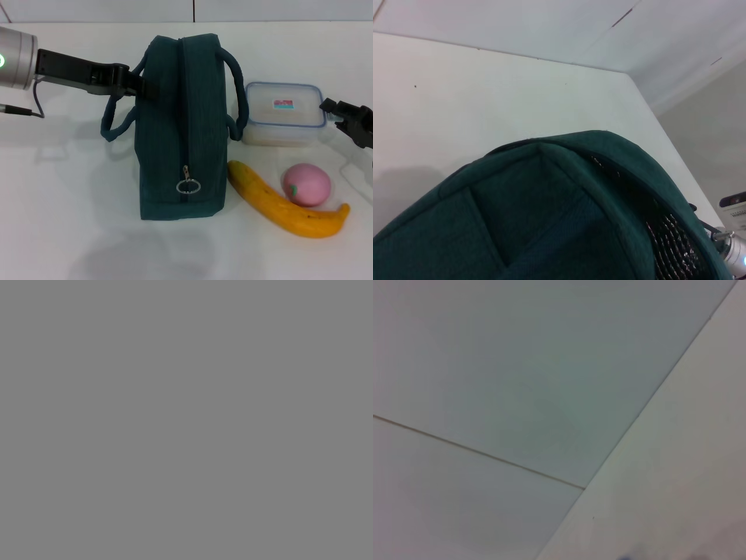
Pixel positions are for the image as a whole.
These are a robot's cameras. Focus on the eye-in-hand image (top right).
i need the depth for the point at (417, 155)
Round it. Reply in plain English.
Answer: Roughly 34cm from the viewpoint.
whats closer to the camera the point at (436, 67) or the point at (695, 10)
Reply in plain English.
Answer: Going with the point at (436, 67).
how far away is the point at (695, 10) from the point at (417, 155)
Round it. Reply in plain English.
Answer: I get 63cm.
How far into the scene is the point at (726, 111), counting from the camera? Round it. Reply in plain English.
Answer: I'd say 155cm.
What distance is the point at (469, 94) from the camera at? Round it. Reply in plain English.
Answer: I'd estimate 43cm.
